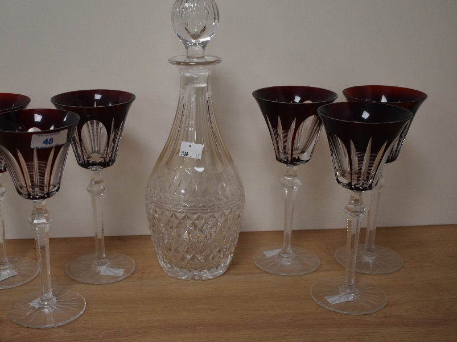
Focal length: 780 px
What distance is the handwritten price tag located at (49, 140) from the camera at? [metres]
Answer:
0.72
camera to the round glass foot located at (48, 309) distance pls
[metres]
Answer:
0.80
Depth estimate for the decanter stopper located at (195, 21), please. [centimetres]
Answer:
82
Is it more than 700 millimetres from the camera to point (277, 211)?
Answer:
yes
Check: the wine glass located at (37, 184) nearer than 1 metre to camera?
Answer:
yes
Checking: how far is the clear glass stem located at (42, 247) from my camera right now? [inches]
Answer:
31
